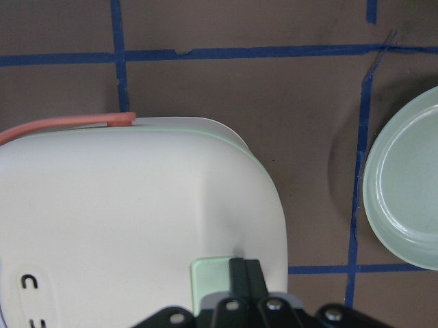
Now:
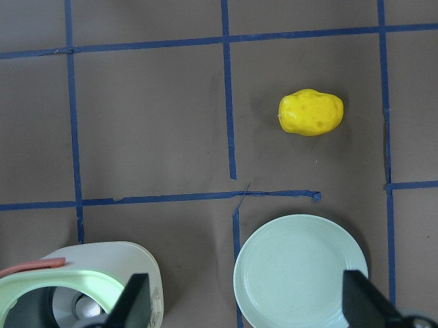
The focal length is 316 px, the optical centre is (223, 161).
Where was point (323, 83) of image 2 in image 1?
out of view
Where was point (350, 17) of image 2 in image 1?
out of view
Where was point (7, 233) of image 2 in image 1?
[9, 103]
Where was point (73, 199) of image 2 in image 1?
[111, 51]
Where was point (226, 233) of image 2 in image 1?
[349, 111]
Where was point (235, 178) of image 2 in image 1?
[373, 21]
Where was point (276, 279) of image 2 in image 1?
[419, 182]
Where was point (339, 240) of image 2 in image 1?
out of view
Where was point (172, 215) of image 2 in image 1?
[268, 80]
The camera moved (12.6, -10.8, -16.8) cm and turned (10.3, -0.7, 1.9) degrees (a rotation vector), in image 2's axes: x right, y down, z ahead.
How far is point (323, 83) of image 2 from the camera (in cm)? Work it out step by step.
Match in image 1: out of view, so can't triangulate
Depth by eye: about 47.8 cm
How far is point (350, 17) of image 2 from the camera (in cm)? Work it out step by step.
Match in image 1: out of view, so can't triangulate
Depth by eye: about 47.4 cm
